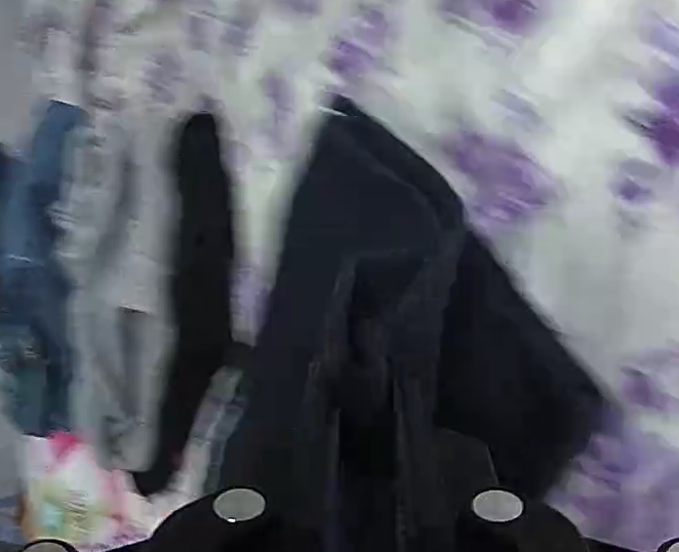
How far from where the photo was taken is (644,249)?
129mm

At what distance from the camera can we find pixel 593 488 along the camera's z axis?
139mm

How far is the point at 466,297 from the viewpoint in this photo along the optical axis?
170 millimetres

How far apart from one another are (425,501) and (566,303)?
8.1cm

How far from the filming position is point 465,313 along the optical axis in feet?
0.553

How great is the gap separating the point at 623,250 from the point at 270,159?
0.209 meters

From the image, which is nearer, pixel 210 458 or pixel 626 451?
pixel 626 451

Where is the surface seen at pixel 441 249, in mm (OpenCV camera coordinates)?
(29, -7, 180)

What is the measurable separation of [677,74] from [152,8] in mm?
412

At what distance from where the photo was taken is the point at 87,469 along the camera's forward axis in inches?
24.84

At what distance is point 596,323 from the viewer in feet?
0.461

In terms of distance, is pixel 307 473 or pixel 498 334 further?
pixel 498 334

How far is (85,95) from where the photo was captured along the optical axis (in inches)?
19.90

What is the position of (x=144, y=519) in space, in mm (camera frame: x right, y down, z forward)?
(-193, 243, 570)

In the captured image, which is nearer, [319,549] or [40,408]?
[319,549]

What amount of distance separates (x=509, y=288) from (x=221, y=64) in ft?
0.933

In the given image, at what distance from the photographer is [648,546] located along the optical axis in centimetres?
12.2

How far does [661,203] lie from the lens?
4.89 inches

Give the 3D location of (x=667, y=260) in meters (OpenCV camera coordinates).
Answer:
(0.071, -0.002, 0.123)

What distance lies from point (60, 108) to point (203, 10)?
0.119m

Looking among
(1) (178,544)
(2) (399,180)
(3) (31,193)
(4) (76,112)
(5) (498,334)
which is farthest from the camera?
(4) (76,112)

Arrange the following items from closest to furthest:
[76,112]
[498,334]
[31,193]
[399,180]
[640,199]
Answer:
[640,199] → [498,334] → [399,180] → [31,193] → [76,112]

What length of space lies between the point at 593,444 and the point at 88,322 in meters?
0.318
